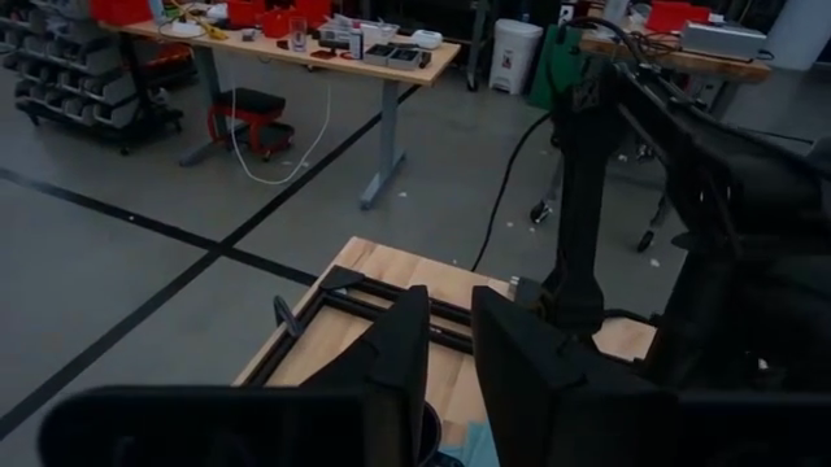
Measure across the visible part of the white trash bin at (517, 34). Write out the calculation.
True span ≈ 41.0 cm
Opposite edges: (494, 52), (531, 61)
Apparent span = √((531 − 494)² + (61 − 52)²) = 38 px
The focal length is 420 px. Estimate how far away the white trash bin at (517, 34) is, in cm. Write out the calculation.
Depth = focal length × true span ÷ apparent span = 420 × 41.0 ÷ 38 = 453.2 cm
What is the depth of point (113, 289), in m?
1.876
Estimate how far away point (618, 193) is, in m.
2.998
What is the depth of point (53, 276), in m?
1.901
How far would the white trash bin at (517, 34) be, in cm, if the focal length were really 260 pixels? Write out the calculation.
Depth = focal length × true span ÷ apparent span = 260 × 41.0 ÷ 38 = 280.5 cm
